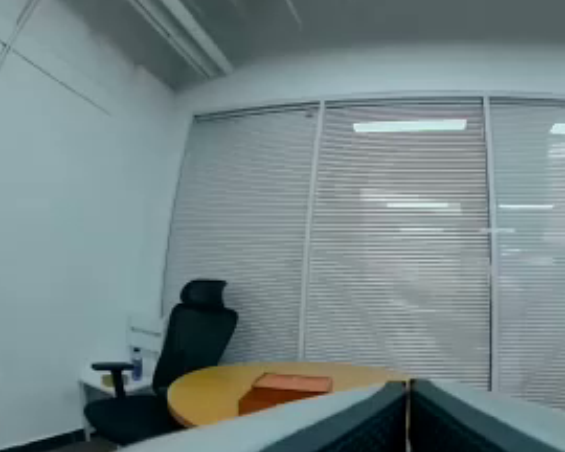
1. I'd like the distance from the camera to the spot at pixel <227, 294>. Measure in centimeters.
218.3
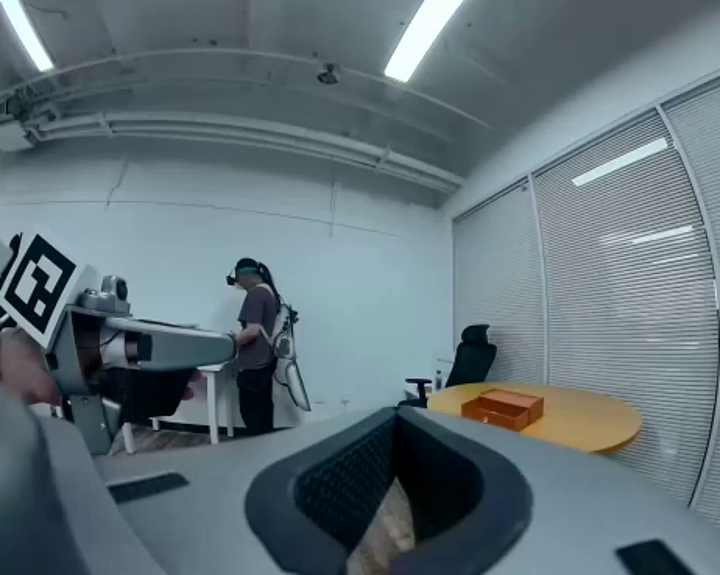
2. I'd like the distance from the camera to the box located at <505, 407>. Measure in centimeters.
77.0
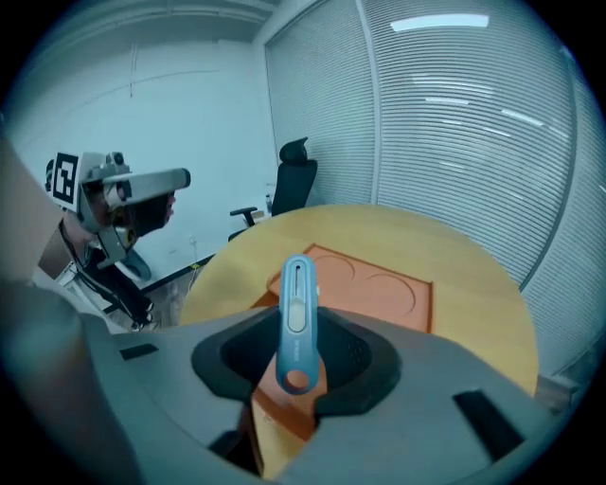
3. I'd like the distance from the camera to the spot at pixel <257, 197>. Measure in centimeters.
180.3
